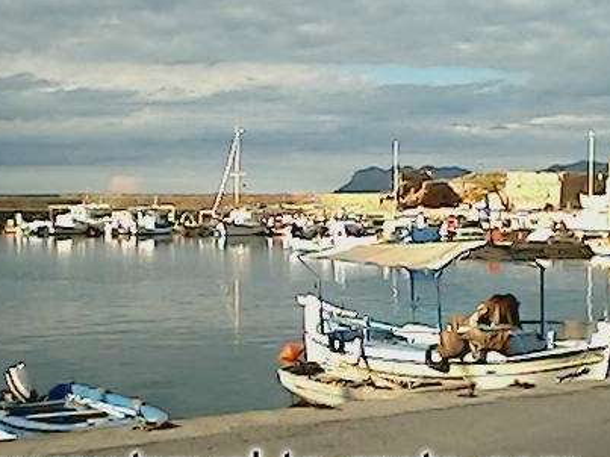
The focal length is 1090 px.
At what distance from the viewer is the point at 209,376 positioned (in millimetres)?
25083

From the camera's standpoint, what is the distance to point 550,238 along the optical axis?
73.6m

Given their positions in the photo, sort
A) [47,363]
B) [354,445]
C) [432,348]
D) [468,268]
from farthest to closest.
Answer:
[468,268], [47,363], [432,348], [354,445]

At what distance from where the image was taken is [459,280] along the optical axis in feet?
188

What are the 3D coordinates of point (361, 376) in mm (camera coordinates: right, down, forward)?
(989, 2607, 19385)

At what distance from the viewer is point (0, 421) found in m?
15.6

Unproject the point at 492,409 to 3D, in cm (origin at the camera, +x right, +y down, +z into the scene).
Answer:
(160, 154, 935)

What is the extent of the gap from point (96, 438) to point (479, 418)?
309cm

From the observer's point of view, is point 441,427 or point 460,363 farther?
point 460,363

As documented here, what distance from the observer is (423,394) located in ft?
34.1

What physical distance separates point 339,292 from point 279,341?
17913mm

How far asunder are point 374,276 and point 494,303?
4059 centimetres

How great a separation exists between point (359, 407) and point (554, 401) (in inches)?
70.5

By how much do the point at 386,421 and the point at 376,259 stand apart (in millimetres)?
12954

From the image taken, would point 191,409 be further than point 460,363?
Yes

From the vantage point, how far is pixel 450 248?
2130cm

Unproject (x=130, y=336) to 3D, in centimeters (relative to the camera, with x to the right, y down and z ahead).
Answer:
(-525, 326, 3292)

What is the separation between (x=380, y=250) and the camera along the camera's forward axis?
22.5 metres

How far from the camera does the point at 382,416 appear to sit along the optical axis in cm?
898

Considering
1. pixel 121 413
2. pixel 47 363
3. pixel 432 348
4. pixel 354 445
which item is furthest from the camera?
pixel 47 363

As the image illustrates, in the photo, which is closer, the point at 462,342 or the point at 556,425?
the point at 556,425

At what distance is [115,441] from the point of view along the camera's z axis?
26.0ft

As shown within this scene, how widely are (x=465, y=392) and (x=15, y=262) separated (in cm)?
6709
